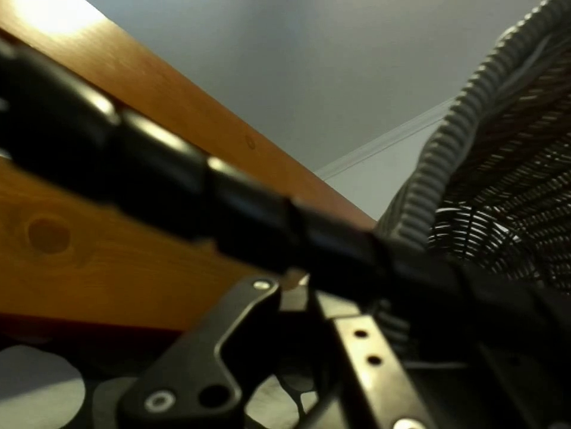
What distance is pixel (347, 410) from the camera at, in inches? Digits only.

3.1

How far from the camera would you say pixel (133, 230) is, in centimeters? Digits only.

25.1

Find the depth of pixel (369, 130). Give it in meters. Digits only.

1.858

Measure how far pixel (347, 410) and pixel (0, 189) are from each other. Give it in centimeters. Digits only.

18.7

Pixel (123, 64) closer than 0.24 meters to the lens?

Nope.

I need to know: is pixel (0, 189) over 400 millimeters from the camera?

Nope.

